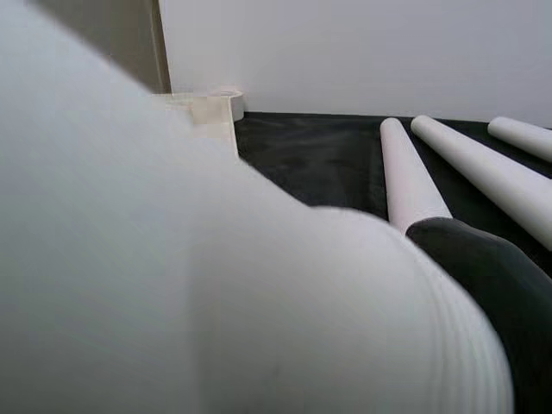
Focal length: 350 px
farther of point (x=135, y=366) and point (x=224, y=166) = point (x=224, y=166)
Distance (point (x=247, y=208), point (x=135, y=366)) (centimetres) = 3.0
point (x=310, y=218) camera range (centimetres) = 7.1
depth to point (x=247, y=208) (centimetres) = 6.4
range to point (x=149, y=152) (centimetres) = 6.1
point (x=147, y=152) depth from viewpoint (centimetres) = 6.1
viewer distance to point (x=52, y=172) (centimetres) = 5.0
